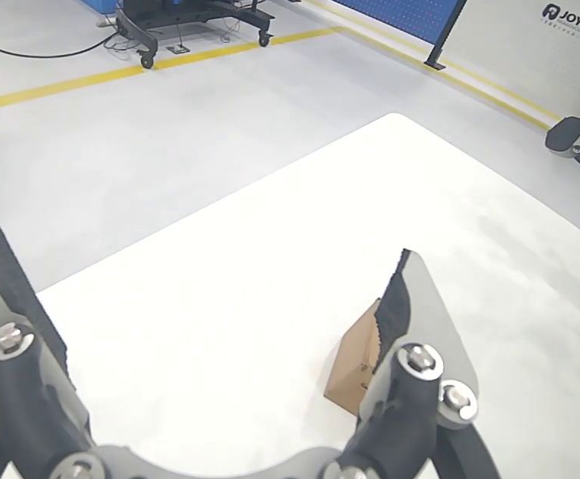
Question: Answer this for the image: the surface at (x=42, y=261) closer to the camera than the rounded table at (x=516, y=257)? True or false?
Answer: False

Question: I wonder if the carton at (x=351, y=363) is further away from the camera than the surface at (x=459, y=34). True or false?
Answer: False

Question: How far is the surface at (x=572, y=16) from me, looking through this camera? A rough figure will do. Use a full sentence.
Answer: The camera is separated from the surface at (x=572, y=16) by 257 cm.

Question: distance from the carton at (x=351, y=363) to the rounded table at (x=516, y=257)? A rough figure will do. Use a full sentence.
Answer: The carton at (x=351, y=363) and the rounded table at (x=516, y=257) sit about 43 cm from each other.

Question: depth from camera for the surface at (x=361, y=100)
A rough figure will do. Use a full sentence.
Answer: The camera is separated from the surface at (x=361, y=100) by 240 cm.

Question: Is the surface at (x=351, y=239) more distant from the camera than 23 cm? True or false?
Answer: True

